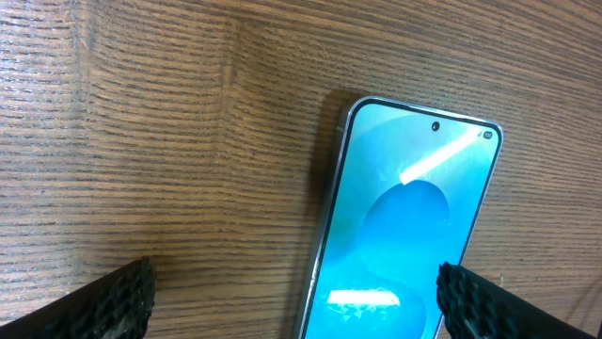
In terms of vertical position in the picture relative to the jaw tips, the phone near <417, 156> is further up.
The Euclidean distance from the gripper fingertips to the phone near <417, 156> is 6.0 cm.
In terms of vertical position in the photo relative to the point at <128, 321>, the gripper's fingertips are further up.
